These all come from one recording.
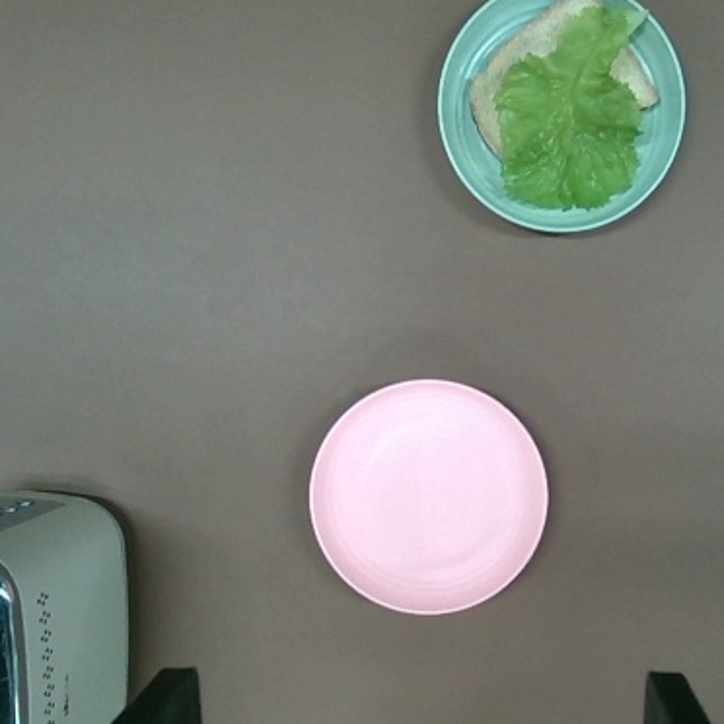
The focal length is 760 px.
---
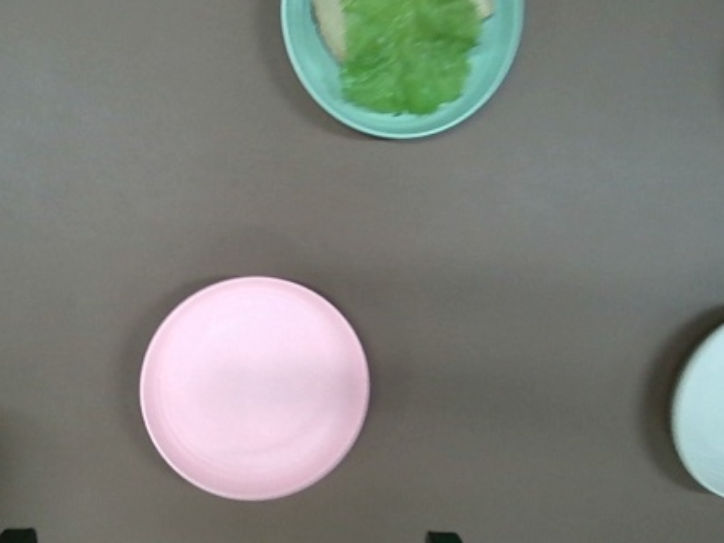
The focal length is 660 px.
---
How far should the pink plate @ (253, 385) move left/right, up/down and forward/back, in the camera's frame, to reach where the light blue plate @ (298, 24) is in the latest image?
Right 3.7 cm, up 29.8 cm, back 6.2 cm.

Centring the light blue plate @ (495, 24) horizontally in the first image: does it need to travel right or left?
Left.

